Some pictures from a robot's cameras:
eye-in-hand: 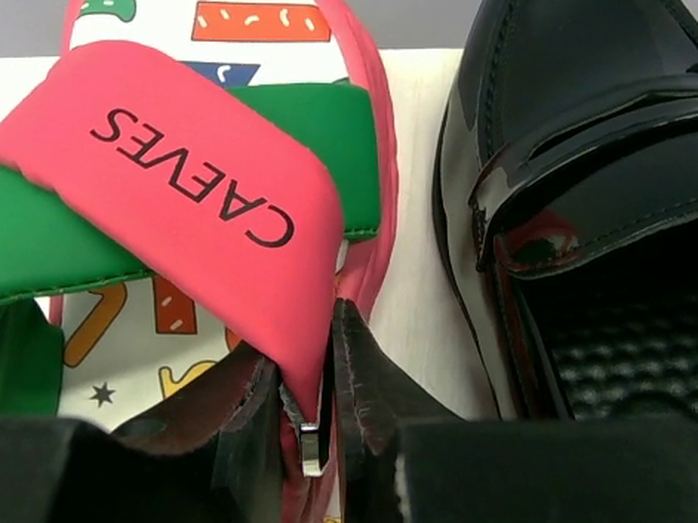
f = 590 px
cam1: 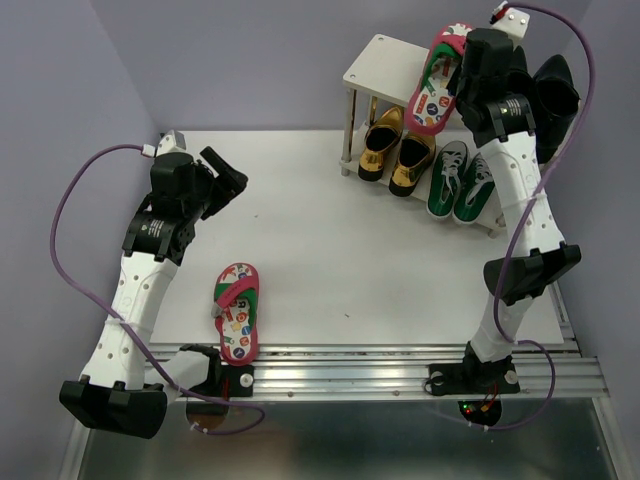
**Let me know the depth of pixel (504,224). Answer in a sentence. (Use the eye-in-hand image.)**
Judging by eye, pixel (504,224) is 0.150 meters from the camera.

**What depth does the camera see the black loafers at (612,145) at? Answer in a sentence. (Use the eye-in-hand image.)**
The black loafers at (612,145) are at a depth of 0.138 meters.

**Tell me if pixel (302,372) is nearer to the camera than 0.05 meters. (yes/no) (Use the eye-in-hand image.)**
No.

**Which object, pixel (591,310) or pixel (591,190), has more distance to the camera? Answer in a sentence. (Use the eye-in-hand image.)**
Of pixel (591,310) and pixel (591,190), the one sitting further away is pixel (591,310).

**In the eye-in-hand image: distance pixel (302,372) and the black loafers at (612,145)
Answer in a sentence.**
Pixel (302,372) and the black loafers at (612,145) are 0.090 meters apart.

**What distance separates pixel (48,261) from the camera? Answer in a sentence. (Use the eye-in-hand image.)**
The estimated depth of pixel (48,261) from the camera is 0.112 meters.

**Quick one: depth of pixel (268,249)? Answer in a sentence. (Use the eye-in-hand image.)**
Pixel (268,249) has a depth from the camera of 0.116 meters.

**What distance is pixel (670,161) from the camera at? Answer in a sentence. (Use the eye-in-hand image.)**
Relative to the camera, pixel (670,161) sits at a depth of 0.127 meters.

